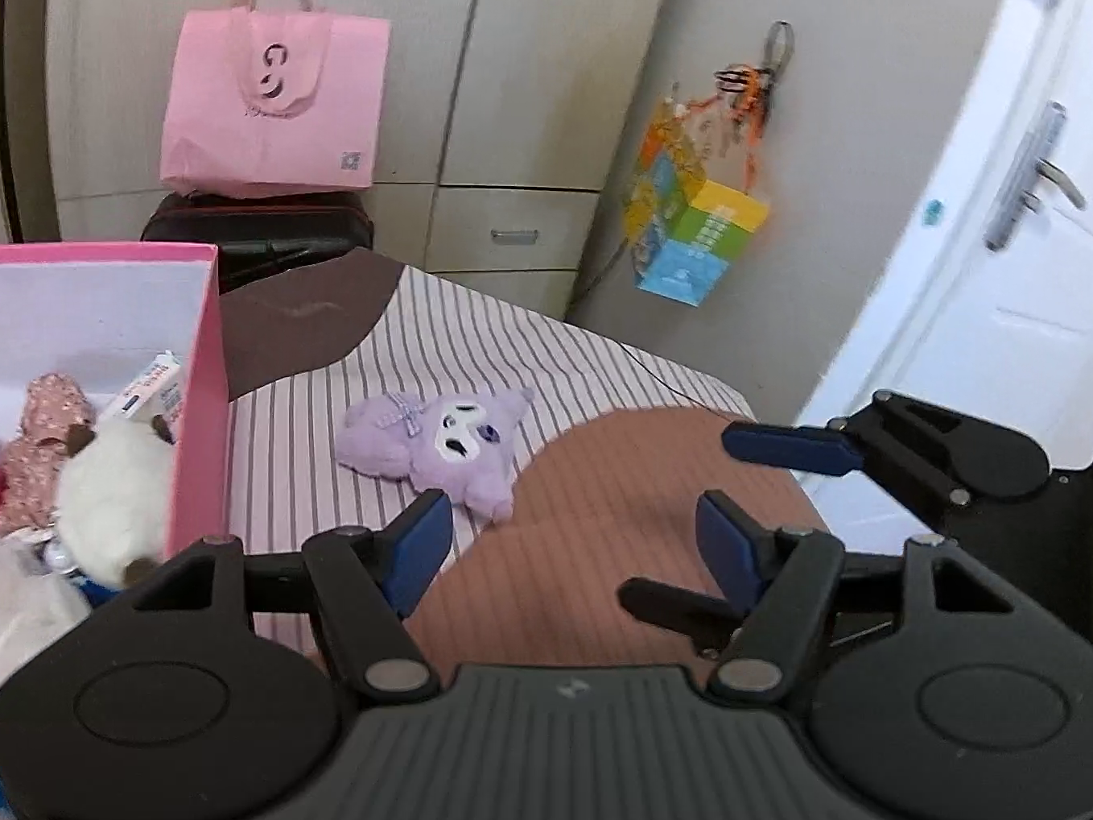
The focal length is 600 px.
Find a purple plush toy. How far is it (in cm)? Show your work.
Position in the image: (452, 443)
Opposite edges: (344, 426), (512, 455)
Apparent span = sqrt((512 - 344)^2 + (455 - 426)^2) = 170 px
Physical span ≈ 9.6 cm
Depth = focal length * physical span / apparent span = 600 * 9.6 / 170 = 33.9 cm
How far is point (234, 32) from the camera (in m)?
0.647
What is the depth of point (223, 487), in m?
0.288
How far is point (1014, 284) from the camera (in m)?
0.704
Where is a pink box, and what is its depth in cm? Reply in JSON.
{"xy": [90, 338], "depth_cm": 26.9}
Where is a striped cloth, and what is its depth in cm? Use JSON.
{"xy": [443, 338], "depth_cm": 48.0}
